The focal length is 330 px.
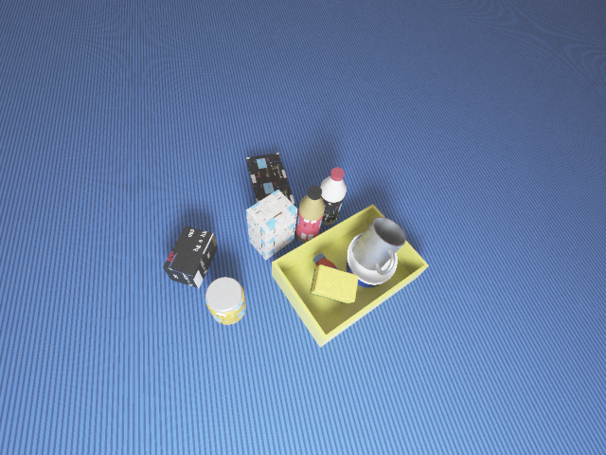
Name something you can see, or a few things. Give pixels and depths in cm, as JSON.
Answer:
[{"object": "mug", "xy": [376, 247], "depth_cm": 70.3}, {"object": "box", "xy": [191, 257], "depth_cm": 72.3}, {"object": "bottle", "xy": [332, 195], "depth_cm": 77.2}, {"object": "sponge", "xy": [334, 284], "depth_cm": 69.9}]

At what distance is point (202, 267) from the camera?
2.447 ft

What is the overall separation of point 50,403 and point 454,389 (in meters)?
0.807

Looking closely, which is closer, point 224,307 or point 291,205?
point 224,307

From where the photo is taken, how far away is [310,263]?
818 mm

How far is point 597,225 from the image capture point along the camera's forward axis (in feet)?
3.151

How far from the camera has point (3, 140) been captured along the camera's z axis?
36.60 inches

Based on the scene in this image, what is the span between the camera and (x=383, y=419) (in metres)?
0.664

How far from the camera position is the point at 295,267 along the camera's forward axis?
0.809 m

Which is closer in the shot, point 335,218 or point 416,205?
point 335,218

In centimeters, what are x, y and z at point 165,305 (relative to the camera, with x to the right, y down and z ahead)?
(-30.8, 17.5, 74.0)

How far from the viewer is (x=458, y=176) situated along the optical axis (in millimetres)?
1009

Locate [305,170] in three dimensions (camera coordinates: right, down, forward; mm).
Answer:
(7, -168, 970)

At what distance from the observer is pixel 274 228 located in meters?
0.713

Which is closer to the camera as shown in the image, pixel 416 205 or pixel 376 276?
pixel 376 276

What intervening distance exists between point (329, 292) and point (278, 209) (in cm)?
20.7

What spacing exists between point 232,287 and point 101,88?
85.9cm

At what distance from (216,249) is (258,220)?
17.8 cm
